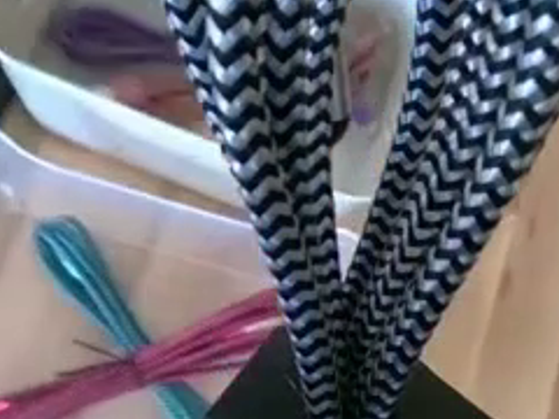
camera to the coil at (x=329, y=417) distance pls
8.2 centimetres
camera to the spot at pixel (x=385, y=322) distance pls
8.0 centimetres
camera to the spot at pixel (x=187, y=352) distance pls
33.9 centimetres
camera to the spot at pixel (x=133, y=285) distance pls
36.1 centimetres
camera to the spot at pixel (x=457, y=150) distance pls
7.2 centimetres
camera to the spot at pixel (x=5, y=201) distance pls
35.8 centimetres
